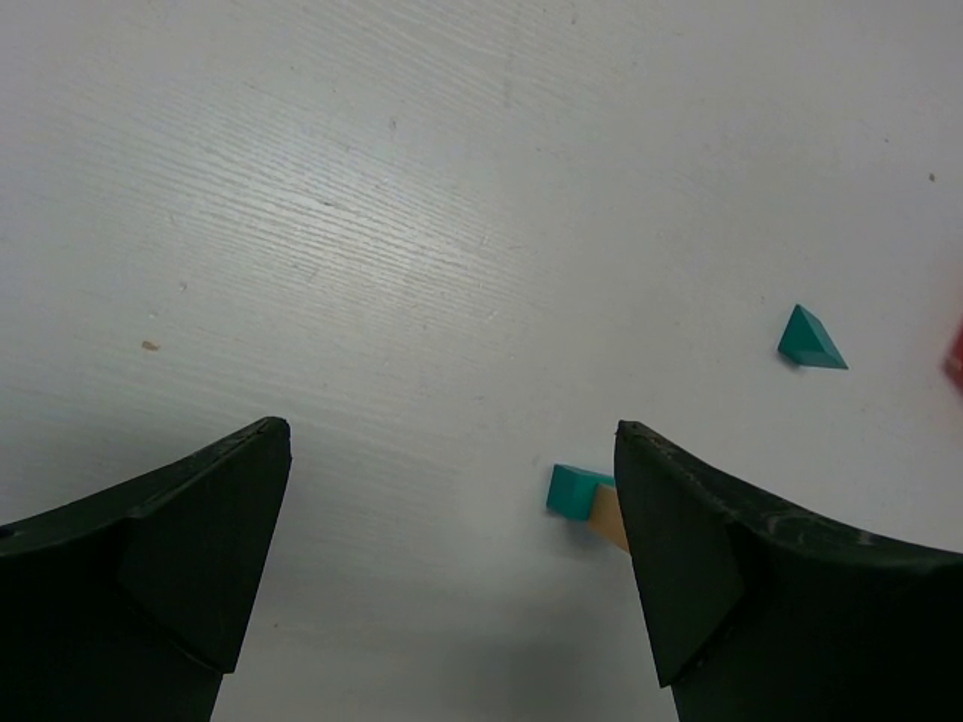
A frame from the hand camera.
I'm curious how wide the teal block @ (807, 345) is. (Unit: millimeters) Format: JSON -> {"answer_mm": 26}
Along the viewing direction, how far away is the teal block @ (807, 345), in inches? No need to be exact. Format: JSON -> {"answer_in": 15}
